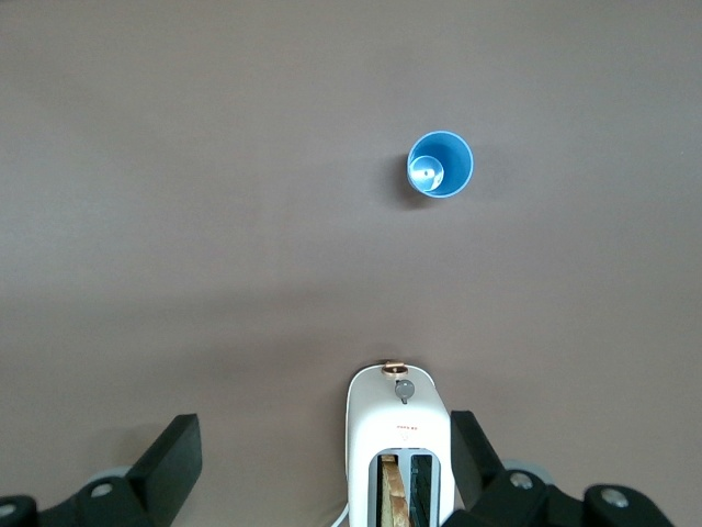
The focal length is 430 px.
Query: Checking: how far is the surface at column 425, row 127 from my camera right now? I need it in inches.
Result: 25 in.
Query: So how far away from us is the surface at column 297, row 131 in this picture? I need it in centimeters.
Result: 63 cm.
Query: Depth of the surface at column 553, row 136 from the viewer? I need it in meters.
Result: 0.63 m.
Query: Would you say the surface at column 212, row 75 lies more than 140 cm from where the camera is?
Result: No.
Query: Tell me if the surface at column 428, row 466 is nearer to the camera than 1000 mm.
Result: Yes.
